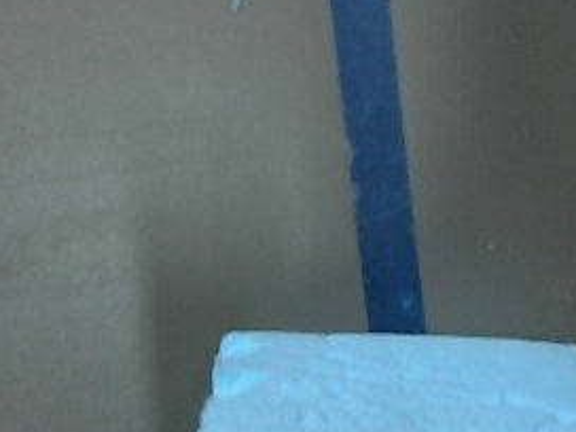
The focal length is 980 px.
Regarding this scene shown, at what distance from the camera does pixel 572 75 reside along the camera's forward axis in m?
0.164

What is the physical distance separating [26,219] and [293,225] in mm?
46

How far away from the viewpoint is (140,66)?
16.6cm

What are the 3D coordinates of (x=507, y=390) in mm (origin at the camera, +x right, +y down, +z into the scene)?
(31, 25, 141)

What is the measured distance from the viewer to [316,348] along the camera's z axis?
0.501 feet

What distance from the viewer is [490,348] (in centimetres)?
15.4

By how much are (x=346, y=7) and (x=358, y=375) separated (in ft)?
0.201

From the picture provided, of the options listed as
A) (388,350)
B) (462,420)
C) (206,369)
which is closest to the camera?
(462,420)

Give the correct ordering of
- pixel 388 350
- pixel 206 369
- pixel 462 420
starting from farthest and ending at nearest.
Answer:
pixel 206 369 > pixel 388 350 > pixel 462 420

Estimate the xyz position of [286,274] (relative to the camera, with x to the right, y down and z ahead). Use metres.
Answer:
(0.000, 0.010, 0.171)

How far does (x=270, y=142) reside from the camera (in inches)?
6.59

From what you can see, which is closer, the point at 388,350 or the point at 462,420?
the point at 462,420

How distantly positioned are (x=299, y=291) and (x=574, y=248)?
0.159 ft

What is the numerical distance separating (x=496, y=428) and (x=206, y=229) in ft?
0.209

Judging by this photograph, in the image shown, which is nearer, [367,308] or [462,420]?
[462,420]

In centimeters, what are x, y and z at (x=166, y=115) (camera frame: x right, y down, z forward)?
(-2.1, -1.7, 16.7)

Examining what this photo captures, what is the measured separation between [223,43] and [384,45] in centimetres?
2.7

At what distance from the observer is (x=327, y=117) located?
0.545ft

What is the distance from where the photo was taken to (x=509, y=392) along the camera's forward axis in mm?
140

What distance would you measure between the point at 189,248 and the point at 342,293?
2.8 centimetres

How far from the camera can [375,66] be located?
0.540 ft

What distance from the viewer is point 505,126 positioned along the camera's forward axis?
0.166 m
